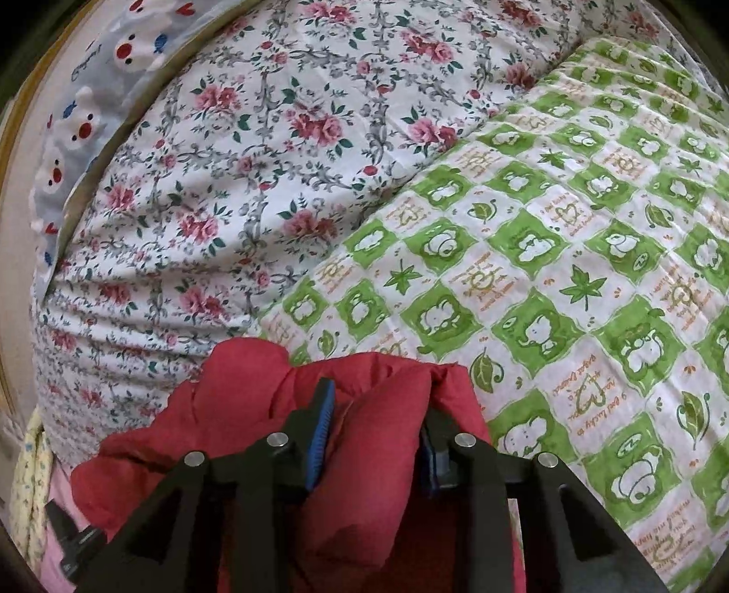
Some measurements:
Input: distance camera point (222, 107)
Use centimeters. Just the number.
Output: 20.4
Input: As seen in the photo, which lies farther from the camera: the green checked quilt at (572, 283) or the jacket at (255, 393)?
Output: jacket
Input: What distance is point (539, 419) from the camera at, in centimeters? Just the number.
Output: 10.9
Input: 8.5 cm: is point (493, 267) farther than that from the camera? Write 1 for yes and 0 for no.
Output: 1
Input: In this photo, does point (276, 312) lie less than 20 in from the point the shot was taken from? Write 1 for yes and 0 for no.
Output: 1
